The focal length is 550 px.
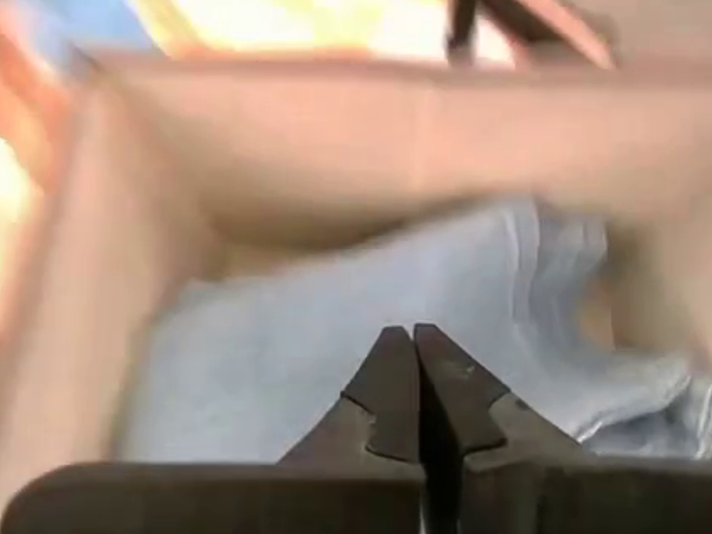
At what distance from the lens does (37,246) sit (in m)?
0.173

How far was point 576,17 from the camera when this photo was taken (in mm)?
421

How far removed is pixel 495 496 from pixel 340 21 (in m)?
0.437

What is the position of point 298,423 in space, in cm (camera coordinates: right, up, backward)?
(-2.2, -6.1, -21.2)

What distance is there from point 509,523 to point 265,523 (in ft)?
0.093

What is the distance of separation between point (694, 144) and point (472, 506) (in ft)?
0.671

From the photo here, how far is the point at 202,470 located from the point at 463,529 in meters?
0.043

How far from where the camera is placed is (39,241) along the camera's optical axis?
0.571 feet

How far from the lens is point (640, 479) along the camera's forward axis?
0.117ft

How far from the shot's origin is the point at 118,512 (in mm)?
35

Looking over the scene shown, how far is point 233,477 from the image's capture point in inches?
1.35

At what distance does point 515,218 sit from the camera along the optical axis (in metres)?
0.234

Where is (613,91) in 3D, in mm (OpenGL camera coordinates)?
(92, 63, -195)

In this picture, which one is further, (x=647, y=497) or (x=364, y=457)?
(x=364, y=457)

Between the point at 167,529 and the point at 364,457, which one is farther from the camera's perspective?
the point at 364,457

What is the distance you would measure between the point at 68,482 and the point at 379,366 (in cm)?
5.5

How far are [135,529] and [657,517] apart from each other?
34 millimetres

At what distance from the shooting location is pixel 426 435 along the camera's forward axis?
0.083 m

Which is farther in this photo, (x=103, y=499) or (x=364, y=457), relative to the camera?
(x=364, y=457)

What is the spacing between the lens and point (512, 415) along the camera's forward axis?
0.227 ft

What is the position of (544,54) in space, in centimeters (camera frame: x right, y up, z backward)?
(14.2, 16.0, -41.1)
